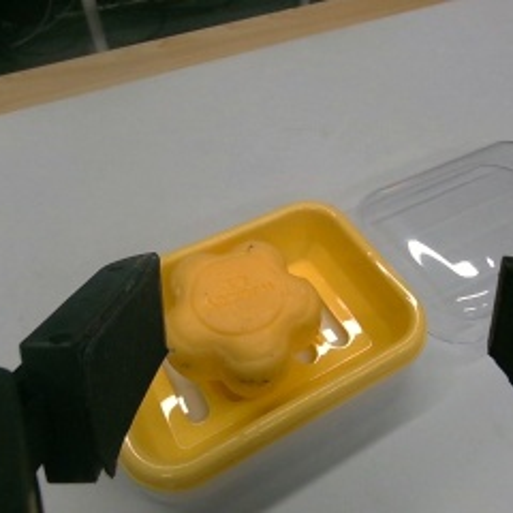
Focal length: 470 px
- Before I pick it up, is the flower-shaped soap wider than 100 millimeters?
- no
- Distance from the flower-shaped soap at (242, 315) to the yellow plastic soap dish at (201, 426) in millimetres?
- 52 millimeters
